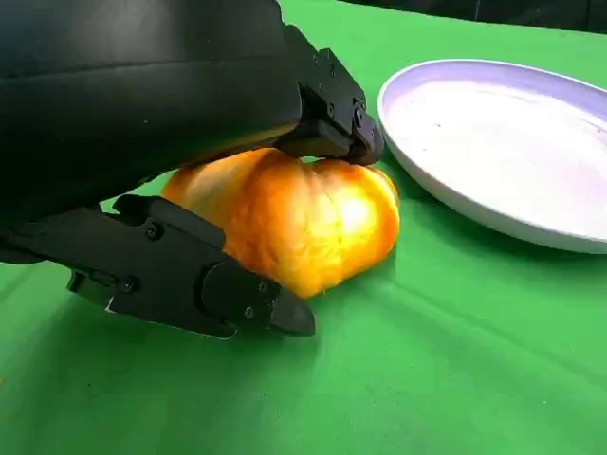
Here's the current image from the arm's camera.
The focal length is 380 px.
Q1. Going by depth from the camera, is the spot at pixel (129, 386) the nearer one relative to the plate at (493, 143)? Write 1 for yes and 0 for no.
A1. 1

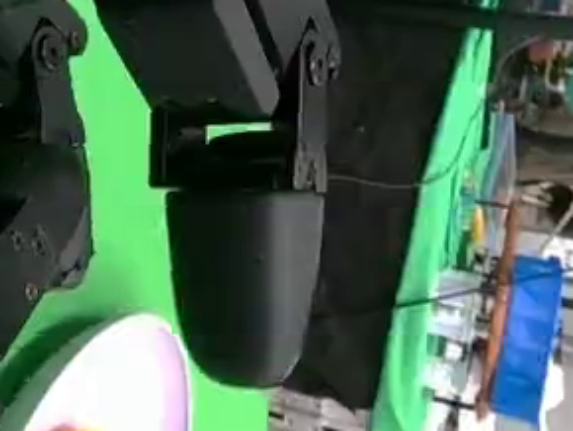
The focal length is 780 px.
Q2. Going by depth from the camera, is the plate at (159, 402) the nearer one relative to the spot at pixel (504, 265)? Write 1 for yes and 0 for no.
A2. 1

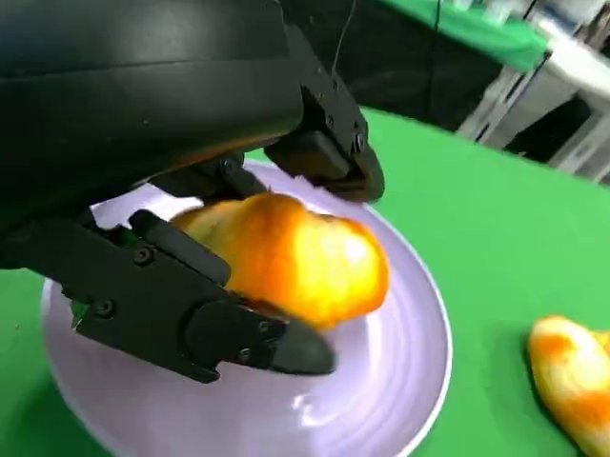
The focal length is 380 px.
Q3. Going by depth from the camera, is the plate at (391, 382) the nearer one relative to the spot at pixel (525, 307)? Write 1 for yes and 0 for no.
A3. 1

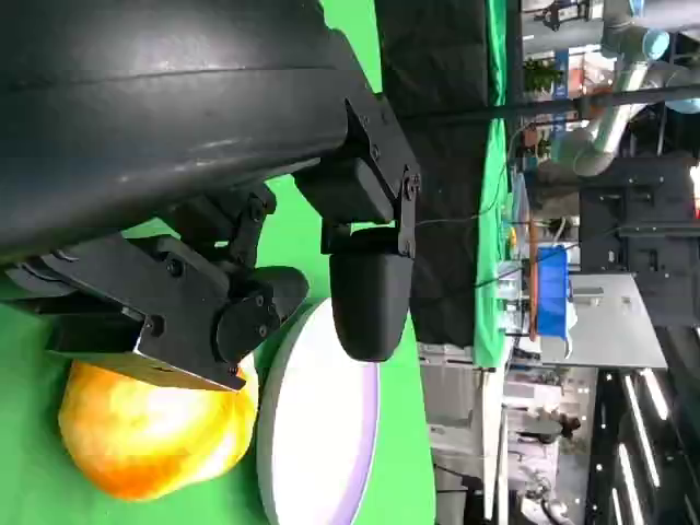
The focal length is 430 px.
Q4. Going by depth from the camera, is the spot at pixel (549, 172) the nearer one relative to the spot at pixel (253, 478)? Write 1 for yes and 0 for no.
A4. 0

